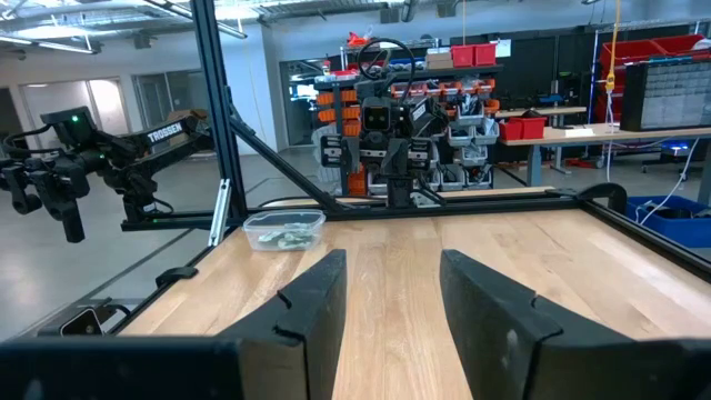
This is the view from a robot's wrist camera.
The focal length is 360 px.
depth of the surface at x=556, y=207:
2.4 feet
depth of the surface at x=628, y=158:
12.4 feet
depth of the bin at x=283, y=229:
2.1 feet
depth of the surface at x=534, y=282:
1.5 feet
